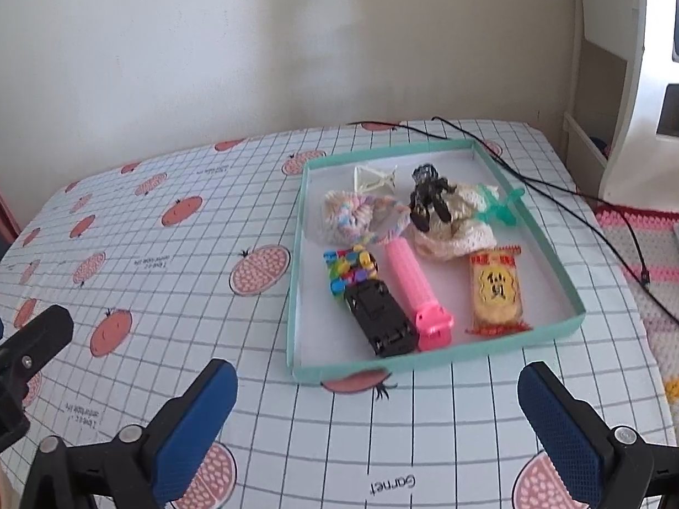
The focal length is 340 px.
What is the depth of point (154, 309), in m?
0.33
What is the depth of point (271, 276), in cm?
33.7
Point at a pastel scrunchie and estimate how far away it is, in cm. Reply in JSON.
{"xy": [349, 218], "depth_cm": 32.7}
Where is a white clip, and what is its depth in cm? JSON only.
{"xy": [372, 176], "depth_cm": 36.9}
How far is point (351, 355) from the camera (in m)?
0.26
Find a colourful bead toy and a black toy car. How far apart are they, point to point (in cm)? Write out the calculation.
Colourful bead toy: at (349, 262), depth ≈ 28.5 cm
Black toy car: at (379, 315), depth ≈ 25.6 cm
Difference across the image ≈ 4.7 cm
Depth difference = 28.5 − 25.6 = 2.9 cm
Total distance = √(difference across the image² + depth difference²) = √(4.7² + 2.9²) = 5.5 cm
